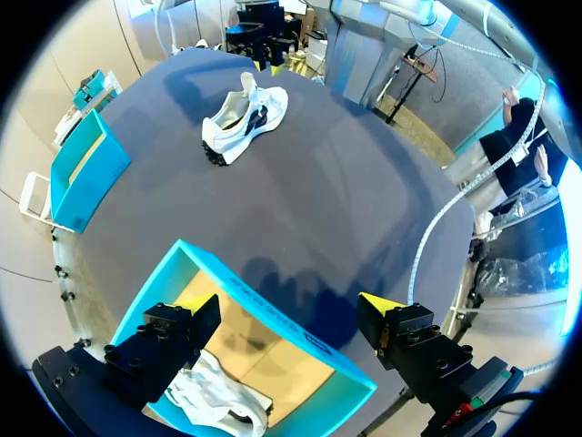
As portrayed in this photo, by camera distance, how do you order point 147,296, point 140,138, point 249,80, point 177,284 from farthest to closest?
point 140,138 → point 249,80 → point 177,284 → point 147,296

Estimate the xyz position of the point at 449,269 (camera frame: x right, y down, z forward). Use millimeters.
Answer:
(467, 137, 403)

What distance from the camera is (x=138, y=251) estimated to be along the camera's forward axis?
0.352 meters

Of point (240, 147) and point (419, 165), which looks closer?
point (240, 147)

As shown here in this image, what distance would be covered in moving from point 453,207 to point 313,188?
491mm

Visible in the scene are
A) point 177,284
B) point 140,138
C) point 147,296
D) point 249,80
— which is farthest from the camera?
point 140,138

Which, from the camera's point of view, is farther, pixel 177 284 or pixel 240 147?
pixel 240 147

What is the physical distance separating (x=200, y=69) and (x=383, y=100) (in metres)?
1.998

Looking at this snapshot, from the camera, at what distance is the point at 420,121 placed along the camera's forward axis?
1.696 metres

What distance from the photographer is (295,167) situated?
1.456 ft

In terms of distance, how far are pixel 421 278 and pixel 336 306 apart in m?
0.242

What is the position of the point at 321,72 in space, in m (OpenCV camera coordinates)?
(0.377, -1.769, 1.734)

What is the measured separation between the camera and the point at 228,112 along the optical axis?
39.0 cm

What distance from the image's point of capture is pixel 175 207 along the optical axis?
1.284 feet

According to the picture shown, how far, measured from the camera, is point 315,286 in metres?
0.369

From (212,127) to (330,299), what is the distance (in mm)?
428

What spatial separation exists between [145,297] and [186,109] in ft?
1.865

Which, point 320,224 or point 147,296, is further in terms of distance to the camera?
point 320,224

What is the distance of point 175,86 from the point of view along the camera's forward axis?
53.0cm

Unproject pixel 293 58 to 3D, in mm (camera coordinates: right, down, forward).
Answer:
(50, -2161, 1851)

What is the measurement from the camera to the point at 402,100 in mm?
1024

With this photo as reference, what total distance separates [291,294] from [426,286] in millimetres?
353

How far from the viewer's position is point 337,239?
400 millimetres
